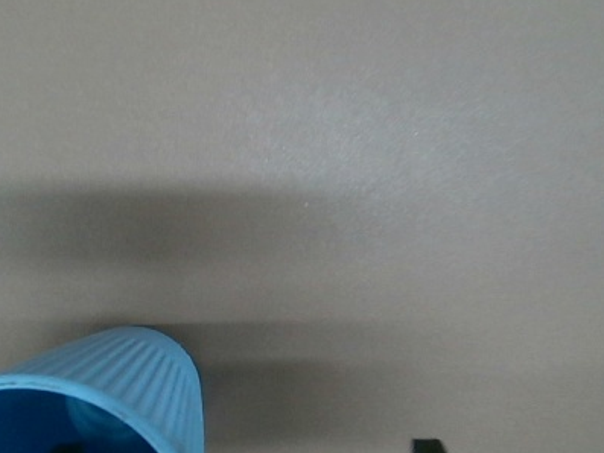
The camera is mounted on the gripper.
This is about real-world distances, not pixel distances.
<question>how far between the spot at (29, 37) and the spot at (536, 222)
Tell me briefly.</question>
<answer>Looks like 205 mm.</answer>
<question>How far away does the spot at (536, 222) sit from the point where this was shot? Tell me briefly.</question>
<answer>The depth is 233 mm.</answer>
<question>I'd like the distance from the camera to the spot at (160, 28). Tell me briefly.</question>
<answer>Its depth is about 219 mm.</answer>
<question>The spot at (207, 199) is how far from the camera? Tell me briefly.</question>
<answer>225 mm or so.</answer>
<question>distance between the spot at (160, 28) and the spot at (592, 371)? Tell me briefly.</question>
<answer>The distance is about 217 mm.</answer>
